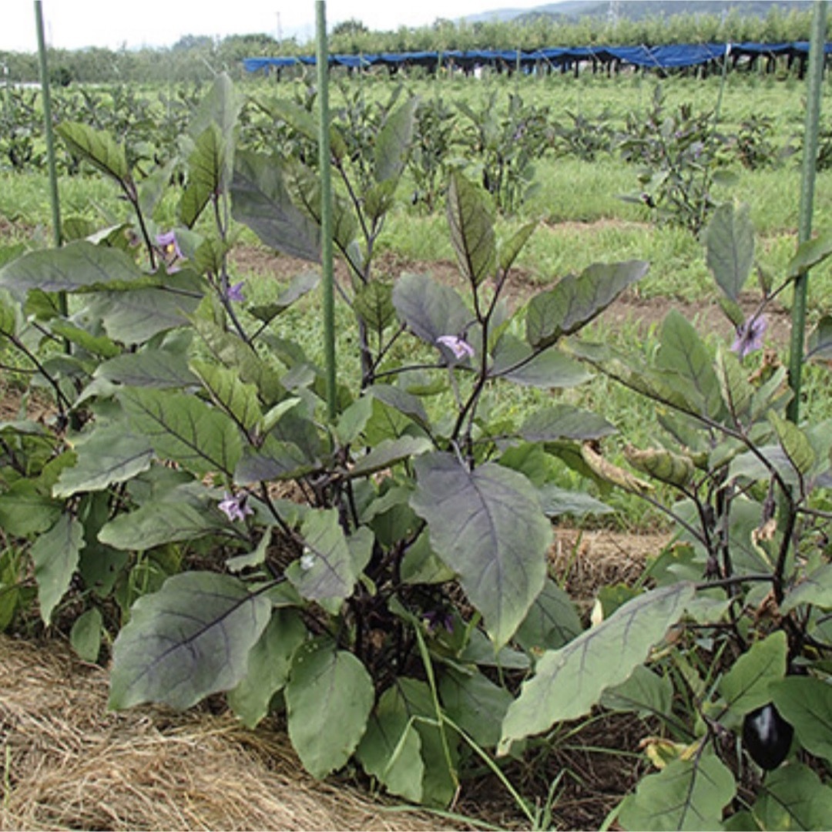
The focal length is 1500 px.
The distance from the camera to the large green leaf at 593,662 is 1.5 m.
